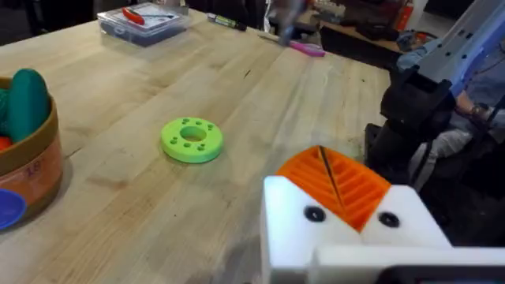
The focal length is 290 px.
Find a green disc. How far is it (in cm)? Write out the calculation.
Location: (192, 135)
Endpoints: (161, 140), (222, 140)
Size in pixels = 222 - 161 = 61 px
Real size: about 8.6 cm
Depth = focal length * real size / size in pixels = 290 * 8.6 / 61 = 40.9 cm
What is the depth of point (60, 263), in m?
0.263
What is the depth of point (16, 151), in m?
0.235
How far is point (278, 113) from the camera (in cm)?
55.5
